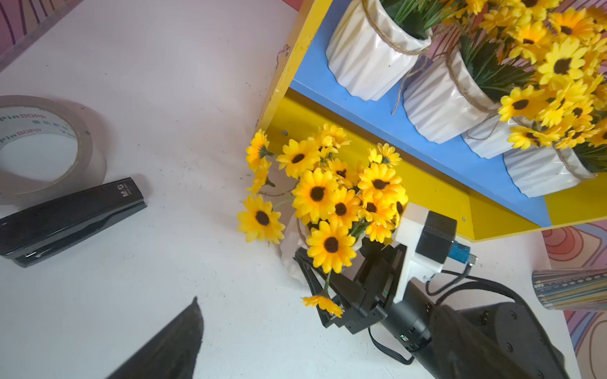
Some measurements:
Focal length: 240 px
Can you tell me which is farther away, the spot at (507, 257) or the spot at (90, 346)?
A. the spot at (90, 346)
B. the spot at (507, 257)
B.
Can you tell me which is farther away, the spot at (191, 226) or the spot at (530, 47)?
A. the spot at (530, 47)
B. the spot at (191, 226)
B.
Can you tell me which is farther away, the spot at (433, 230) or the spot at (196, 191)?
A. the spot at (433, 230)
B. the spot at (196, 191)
B.
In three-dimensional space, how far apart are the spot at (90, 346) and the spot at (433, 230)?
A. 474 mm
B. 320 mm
B.
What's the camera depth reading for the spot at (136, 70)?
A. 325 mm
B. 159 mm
A.
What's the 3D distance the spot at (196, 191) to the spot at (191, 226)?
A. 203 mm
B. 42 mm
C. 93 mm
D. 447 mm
B.
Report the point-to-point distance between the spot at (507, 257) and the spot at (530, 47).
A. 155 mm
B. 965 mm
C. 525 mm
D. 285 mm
C.
